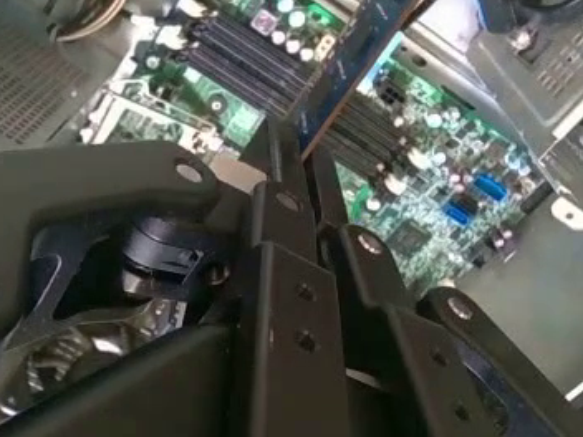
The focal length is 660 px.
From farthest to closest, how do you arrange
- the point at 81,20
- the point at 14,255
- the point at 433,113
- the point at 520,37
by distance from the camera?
the point at 433,113, the point at 81,20, the point at 520,37, the point at 14,255

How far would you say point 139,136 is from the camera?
1.277 ft

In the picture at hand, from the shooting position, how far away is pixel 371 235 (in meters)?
0.129

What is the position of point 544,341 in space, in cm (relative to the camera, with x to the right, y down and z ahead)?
(12.9, 6.3, 34.2)

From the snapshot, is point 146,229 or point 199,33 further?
point 199,33

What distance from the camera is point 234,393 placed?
0.077 meters

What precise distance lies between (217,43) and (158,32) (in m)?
0.035

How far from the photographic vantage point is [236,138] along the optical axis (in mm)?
389

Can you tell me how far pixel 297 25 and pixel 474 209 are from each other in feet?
0.515

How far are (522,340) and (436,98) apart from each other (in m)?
0.140

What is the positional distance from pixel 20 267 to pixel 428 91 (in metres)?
0.323

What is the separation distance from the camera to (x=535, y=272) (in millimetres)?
378

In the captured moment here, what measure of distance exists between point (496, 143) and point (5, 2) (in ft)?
0.948

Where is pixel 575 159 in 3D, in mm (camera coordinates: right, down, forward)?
(133, -28, 310)

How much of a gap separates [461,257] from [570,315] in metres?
0.098

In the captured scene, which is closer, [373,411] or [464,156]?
[373,411]

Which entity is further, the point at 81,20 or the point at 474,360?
the point at 81,20

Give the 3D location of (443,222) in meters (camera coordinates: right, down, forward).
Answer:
(0.094, 0.002, 0.412)

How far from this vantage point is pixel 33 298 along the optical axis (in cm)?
9.0

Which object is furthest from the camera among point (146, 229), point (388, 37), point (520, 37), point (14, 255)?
point (520, 37)

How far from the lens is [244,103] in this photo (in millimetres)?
377

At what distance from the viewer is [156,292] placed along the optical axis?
0.354 ft

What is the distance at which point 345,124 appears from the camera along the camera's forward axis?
375 millimetres
